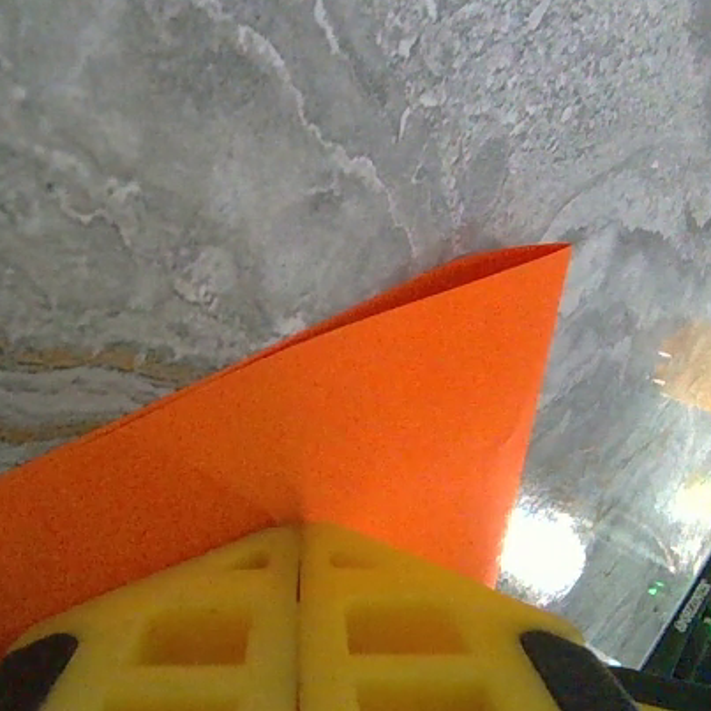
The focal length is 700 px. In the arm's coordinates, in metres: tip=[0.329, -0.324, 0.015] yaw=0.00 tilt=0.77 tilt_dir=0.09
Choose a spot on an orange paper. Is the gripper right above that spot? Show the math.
Orange paper: at (378, 424)
Going straight down, the gripper lands at: (289, 560)
Offset right in the picture: about 0.016 m
Offset up in the picture: about 0.016 m
Picture right, in the arm's axes = (cos(yaw), sin(yaw)) = (cos(0.00), sin(0.00)) = (1.000, 0.000)
Picture up, in the arm's axes = (-sin(yaw), cos(yaw)) = (0.000, 1.000)
Move = offset right * picture right + offset up * picture up = 0.016 * (1.000, 0.000) + 0.016 * (0.000, 1.000) = (0.016, 0.016) m
New position = tip + move = (0.329, -0.324) + (0.016, 0.016) = (0.345, -0.308) m
Distance to move = sqrt(0.016^2 + 0.016^2) = 0.023 m
Lined up (within 0.02 m)? 0.023 >= 0.02, so no
